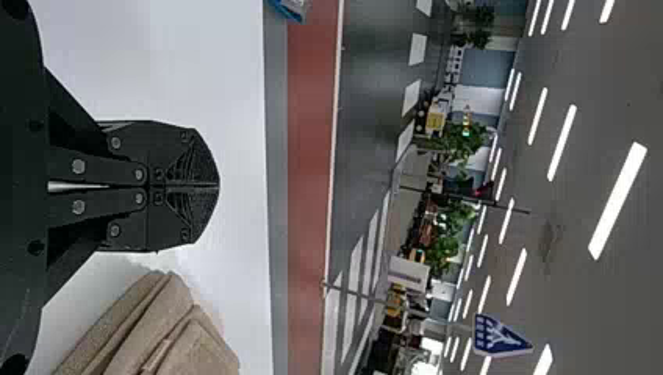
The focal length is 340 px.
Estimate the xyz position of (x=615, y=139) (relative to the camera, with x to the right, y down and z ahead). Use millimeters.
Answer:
(3161, -516, 3735)

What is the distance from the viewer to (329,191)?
334.3cm

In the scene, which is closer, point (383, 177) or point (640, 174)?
point (640, 174)

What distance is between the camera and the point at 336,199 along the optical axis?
3.65m

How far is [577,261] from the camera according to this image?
13.308ft

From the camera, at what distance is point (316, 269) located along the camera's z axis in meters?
3.45

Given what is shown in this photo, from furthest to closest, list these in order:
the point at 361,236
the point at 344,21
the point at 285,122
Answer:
the point at 361,236 > the point at 344,21 > the point at 285,122

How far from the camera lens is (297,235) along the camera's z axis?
2814 mm

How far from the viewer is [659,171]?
284.0 cm

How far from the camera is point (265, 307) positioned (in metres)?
0.56

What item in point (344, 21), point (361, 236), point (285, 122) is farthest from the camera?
point (361, 236)

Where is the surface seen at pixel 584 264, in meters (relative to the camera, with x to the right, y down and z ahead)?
(2.927, 0.915, 3.888)

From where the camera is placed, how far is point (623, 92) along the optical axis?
3795mm

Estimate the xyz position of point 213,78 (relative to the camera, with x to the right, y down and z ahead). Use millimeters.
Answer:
(-122, -111, 349)

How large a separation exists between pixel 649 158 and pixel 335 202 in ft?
9.55

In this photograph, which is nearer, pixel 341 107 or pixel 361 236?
pixel 341 107

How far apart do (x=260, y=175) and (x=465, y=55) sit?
15.66m

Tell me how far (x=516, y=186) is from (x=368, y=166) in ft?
17.66

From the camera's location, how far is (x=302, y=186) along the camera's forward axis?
2717 mm

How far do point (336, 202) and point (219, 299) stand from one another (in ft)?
10.63

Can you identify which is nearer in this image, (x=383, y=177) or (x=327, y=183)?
(x=327, y=183)

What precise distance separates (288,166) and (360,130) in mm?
1819

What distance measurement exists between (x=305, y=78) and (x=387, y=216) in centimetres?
484.4
